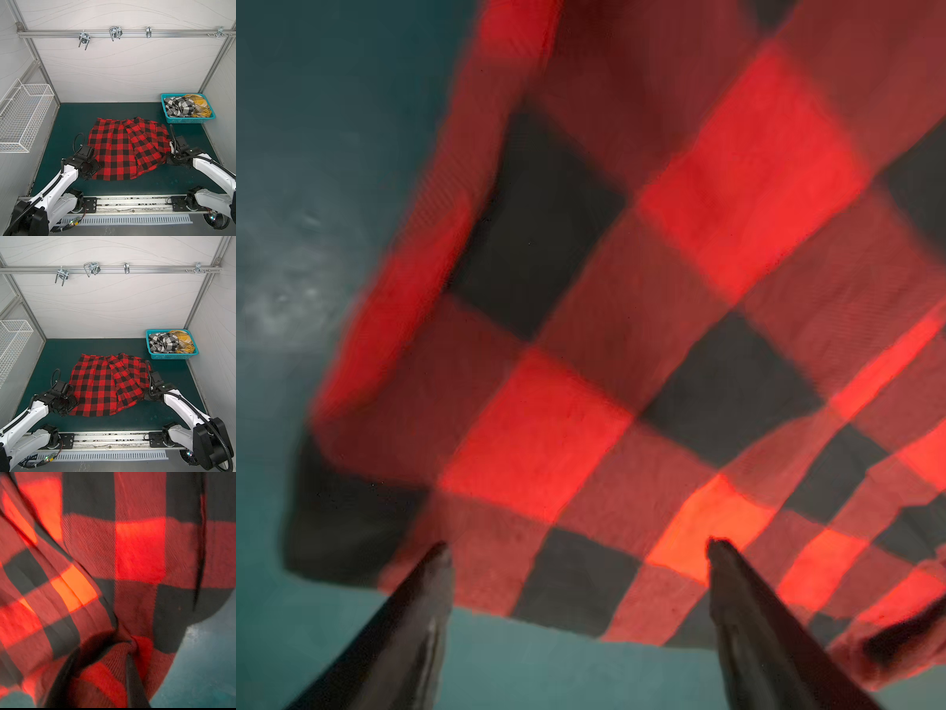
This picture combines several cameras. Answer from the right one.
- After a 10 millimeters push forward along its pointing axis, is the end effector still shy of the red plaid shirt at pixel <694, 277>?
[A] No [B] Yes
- B
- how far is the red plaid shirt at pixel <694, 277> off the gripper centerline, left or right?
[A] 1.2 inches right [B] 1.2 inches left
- A
